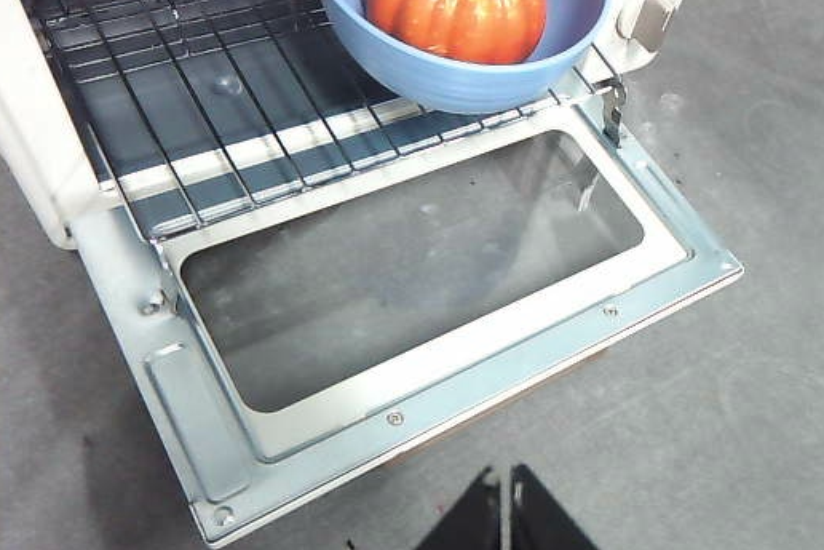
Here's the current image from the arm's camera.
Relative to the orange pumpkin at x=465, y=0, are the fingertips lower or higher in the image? lower
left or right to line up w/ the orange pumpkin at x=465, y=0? left
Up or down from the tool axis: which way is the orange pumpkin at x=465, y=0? up
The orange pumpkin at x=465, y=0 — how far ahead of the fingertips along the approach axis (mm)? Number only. 224
